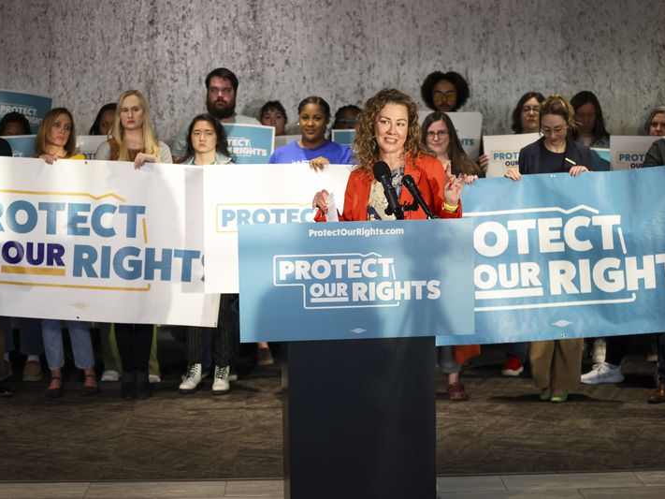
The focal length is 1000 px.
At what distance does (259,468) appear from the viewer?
471 cm

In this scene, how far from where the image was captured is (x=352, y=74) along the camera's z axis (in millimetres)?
9516

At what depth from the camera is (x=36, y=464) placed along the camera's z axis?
4769 mm

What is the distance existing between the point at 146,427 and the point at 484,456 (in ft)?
6.07

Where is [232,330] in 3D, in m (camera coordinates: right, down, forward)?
(-0.65, 0.52, 6.53)

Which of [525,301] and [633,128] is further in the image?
[633,128]

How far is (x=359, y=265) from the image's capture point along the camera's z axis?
296 cm

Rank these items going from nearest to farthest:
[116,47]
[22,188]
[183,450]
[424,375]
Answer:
[424,375] < [183,450] < [22,188] < [116,47]

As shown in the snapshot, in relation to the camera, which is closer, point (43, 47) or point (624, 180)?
point (624, 180)

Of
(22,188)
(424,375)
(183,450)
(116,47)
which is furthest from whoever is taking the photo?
(116,47)

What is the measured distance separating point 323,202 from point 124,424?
264 cm

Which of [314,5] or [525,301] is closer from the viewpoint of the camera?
[525,301]

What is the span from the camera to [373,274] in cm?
296

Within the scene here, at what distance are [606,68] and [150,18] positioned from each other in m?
4.40

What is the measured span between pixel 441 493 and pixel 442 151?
2.52 meters

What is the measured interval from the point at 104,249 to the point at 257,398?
1297 mm

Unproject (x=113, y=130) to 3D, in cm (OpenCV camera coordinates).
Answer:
(-135, -74, 619)

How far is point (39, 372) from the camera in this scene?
22.1ft

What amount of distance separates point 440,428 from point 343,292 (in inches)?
103

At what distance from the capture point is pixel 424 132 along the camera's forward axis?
6.17m

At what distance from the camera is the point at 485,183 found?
210 inches

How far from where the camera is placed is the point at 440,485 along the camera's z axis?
4.41m

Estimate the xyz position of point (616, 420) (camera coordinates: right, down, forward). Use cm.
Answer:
(156, 94, 551)
